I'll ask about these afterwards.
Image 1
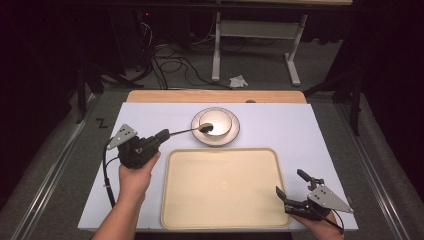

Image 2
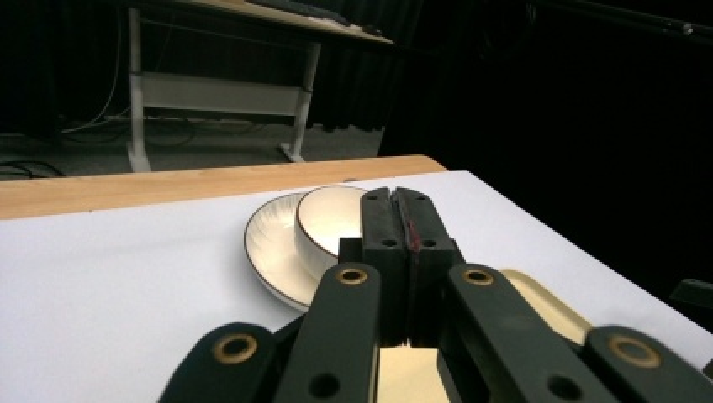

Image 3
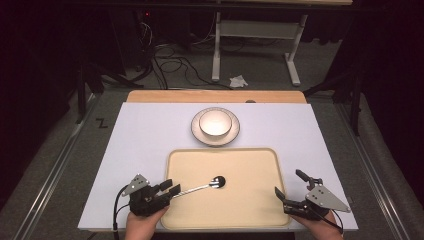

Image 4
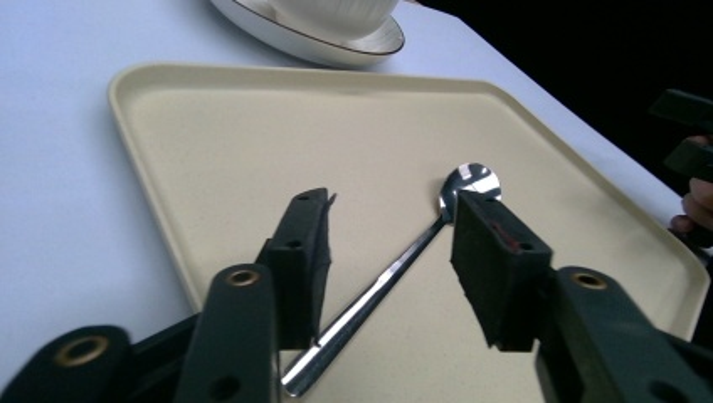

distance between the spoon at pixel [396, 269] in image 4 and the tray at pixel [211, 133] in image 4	12cm
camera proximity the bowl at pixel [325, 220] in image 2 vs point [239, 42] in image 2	the bowl at pixel [325, 220] in image 2
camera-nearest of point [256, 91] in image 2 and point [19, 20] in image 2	point [19, 20] in image 2
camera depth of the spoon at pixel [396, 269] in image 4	18cm
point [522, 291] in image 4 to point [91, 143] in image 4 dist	17cm
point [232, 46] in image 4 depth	26cm
